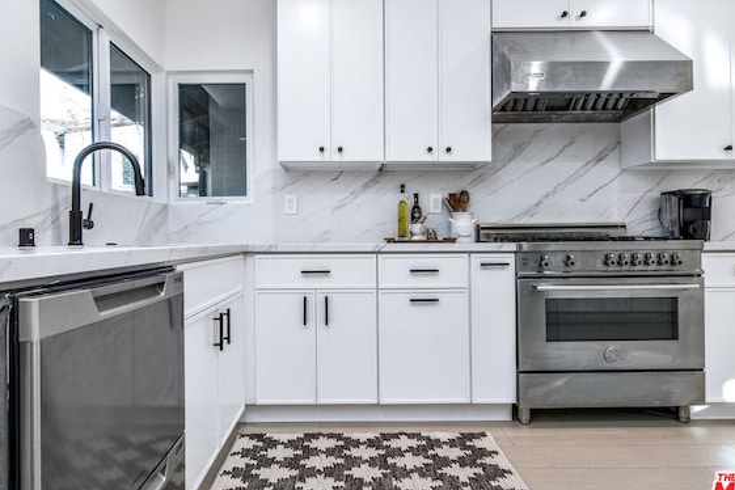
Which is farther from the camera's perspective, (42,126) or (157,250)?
(42,126)

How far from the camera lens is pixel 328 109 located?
2.87 m

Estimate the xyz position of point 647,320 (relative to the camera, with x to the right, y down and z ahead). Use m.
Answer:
(1.41, 0.38, 2.67)

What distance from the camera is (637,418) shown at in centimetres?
276

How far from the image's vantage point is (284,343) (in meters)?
2.65

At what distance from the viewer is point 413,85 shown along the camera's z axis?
9.46 feet

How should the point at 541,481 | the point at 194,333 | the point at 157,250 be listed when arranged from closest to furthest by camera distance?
the point at 157,250, the point at 194,333, the point at 541,481

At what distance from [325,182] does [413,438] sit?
5.16 ft

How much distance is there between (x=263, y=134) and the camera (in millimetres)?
3257

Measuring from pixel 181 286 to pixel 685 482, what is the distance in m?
2.00

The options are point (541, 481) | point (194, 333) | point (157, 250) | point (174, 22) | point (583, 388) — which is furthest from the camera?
point (174, 22)

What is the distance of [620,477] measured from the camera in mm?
2085

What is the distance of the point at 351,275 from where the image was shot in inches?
104

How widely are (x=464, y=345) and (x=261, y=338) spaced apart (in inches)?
40.5

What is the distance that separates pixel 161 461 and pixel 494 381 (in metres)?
1.80

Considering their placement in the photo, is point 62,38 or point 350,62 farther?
point 350,62

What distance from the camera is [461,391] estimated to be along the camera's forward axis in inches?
105

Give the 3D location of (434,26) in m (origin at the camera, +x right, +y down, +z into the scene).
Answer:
(0.37, -1.20, 2.87)

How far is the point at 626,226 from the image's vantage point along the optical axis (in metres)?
3.25

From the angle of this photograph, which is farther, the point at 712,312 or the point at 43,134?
the point at 712,312

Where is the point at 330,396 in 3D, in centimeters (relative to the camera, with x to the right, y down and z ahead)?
(-19, 77, 266)

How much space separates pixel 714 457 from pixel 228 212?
278 centimetres

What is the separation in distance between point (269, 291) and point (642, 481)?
1797 millimetres
